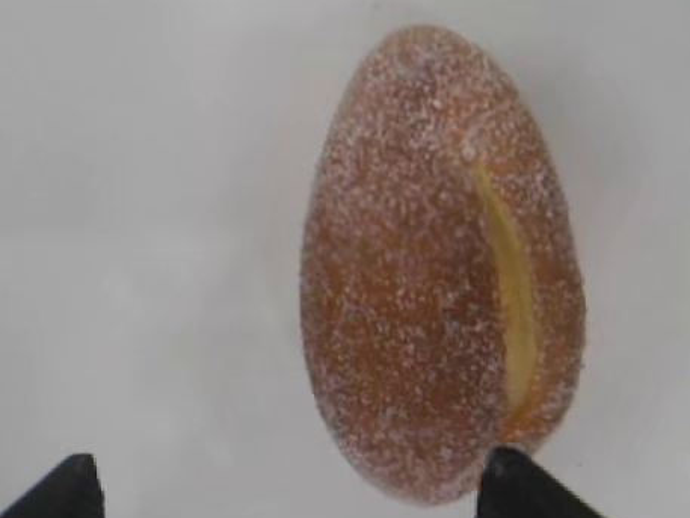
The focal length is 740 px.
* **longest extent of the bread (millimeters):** 109
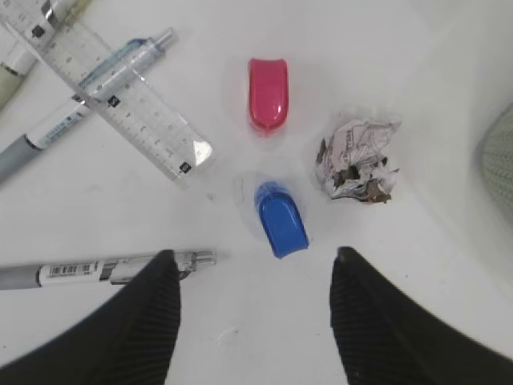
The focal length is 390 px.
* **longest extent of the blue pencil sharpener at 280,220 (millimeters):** 38
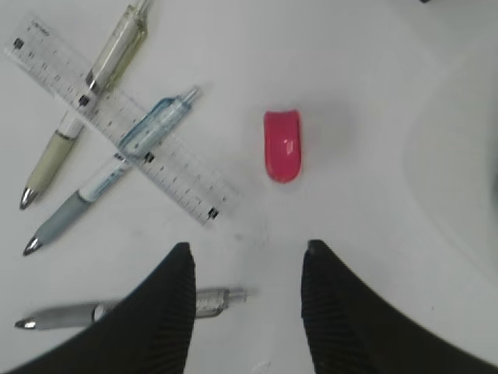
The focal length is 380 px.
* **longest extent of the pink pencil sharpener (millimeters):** 38
